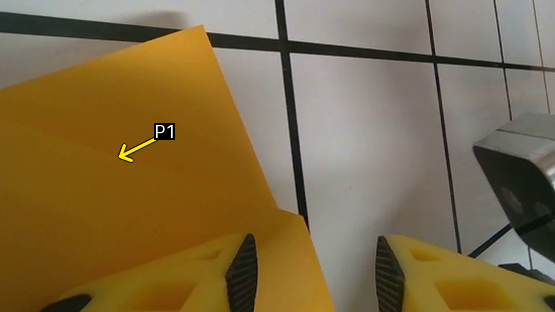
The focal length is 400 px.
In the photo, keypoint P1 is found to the left of the gripper.
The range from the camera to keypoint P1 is 3 inches.
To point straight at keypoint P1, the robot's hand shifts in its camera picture up.
